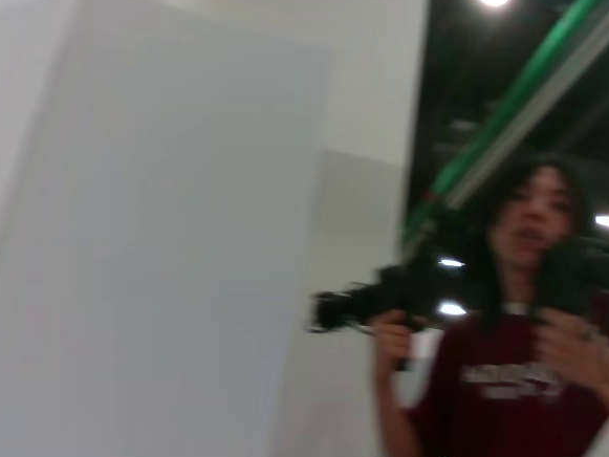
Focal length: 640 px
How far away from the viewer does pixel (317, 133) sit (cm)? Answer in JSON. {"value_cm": 96.1}
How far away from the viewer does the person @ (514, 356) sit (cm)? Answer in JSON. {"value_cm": 111.6}
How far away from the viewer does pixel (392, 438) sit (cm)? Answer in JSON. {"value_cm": 118.0}
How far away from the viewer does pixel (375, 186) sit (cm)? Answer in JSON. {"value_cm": 216.8}
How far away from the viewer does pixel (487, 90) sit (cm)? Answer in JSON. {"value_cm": 543.0}
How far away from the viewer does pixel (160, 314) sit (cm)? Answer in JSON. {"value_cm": 82.5}
